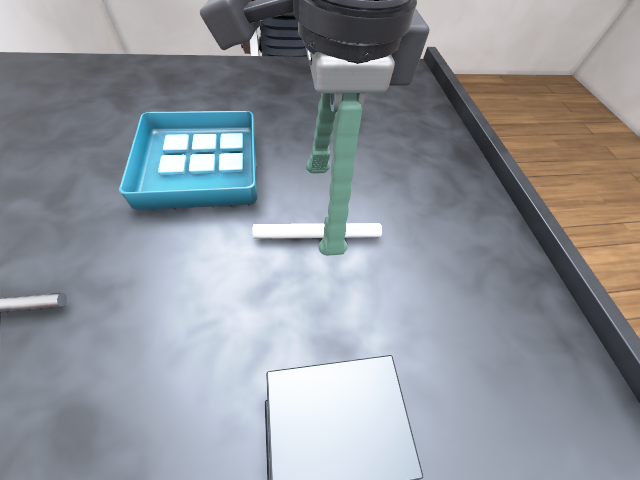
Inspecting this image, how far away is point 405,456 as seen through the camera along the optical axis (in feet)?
0.73

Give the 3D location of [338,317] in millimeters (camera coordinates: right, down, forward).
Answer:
(20, 85, 328)

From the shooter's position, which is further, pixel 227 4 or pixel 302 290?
pixel 302 290

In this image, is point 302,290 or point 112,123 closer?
point 302,290

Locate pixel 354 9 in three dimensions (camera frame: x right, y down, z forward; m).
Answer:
(0.017, -0.115, 0.149)

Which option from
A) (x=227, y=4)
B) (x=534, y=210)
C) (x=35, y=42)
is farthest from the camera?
(x=35, y=42)

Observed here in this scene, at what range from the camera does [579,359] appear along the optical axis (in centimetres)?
32.4

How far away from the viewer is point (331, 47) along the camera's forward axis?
16.5cm

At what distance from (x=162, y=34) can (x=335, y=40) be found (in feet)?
8.02

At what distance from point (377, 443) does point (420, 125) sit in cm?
49.0

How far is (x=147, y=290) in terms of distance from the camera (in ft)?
1.07

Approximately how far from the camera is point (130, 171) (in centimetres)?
38.3

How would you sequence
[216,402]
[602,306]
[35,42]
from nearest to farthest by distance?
[216,402] < [602,306] < [35,42]

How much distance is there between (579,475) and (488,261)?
0.22 meters

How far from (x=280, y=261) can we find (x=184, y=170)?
19.4 cm

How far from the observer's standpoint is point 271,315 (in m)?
0.32

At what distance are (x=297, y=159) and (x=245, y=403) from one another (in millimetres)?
332

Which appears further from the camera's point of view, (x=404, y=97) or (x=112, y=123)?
(x=404, y=97)

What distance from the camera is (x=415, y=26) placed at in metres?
0.17

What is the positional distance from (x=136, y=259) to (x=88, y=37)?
2.00 m

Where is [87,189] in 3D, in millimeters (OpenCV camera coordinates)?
(-307, -67, 395)

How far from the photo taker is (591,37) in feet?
7.87

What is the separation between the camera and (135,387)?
0.28 meters
